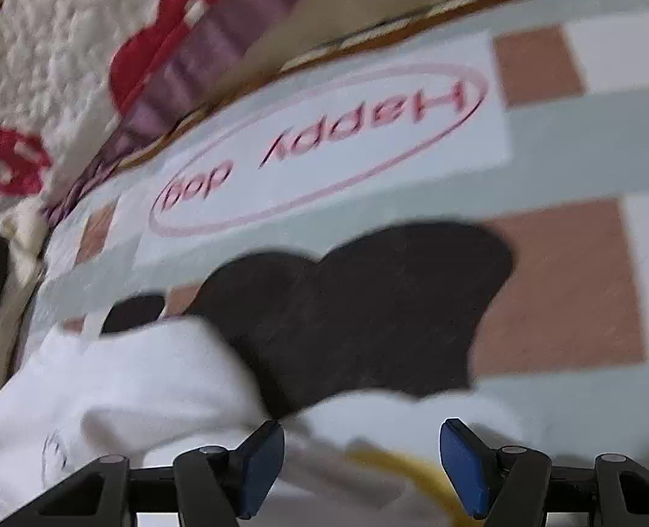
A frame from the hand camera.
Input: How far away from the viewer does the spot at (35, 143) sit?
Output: around 43.6 cm
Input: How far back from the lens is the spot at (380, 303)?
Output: around 20.2 cm
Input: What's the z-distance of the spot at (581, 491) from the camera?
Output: around 7.3 cm
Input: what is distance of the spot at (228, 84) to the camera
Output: around 36.2 cm
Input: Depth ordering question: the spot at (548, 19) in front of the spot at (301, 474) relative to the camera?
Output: nope
